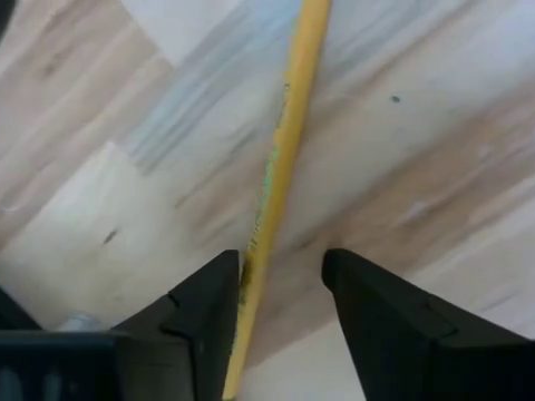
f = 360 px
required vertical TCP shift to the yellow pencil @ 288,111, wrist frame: up: 1.8 inches
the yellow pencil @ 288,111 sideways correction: left: 0.1 inches
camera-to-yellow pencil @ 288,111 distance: 3.4 inches
